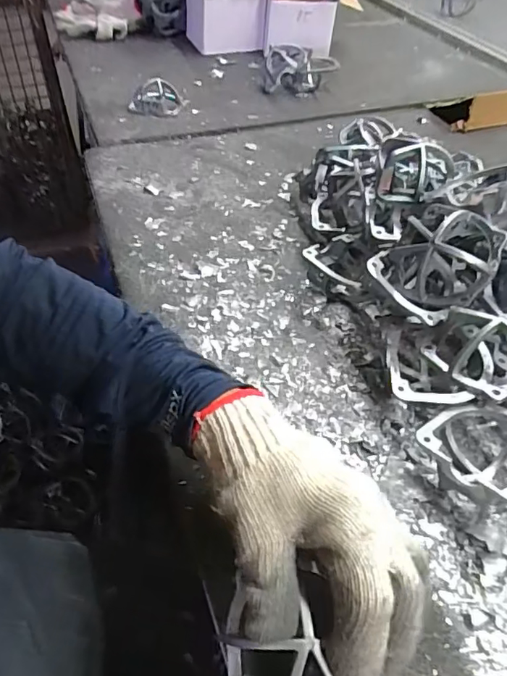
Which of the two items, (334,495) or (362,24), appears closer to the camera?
(334,495)

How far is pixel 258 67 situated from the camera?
40.20 inches

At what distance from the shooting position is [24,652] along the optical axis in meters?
0.36

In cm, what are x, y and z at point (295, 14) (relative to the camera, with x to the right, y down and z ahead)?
(8.0, -64.6, 102.3)

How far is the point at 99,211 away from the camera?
0.63m

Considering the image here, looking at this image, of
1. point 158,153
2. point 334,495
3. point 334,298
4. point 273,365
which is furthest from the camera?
point 158,153

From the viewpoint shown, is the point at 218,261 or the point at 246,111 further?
the point at 246,111

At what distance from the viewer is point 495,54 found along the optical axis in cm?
107.6

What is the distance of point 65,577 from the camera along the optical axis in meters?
0.43

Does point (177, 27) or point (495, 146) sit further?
point (177, 27)

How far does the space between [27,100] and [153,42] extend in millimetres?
1242

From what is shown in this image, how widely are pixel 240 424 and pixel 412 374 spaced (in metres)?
0.21

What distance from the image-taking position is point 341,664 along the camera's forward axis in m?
0.26

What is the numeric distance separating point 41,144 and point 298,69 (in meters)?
1.03

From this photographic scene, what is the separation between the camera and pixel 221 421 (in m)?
0.32

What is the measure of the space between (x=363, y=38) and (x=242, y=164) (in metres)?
0.69

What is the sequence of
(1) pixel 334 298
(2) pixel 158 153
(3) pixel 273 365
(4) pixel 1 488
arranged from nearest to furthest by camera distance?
(3) pixel 273 365 → (1) pixel 334 298 → (2) pixel 158 153 → (4) pixel 1 488

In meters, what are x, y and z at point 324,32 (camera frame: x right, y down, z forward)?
(0.140, -0.624, 1.050)

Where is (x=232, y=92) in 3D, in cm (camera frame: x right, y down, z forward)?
(-4.0, -43.9, 90.6)

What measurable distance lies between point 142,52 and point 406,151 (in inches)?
30.55

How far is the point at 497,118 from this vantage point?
87.4cm

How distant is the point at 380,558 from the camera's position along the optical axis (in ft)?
0.87

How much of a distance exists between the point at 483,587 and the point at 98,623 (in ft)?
1.01
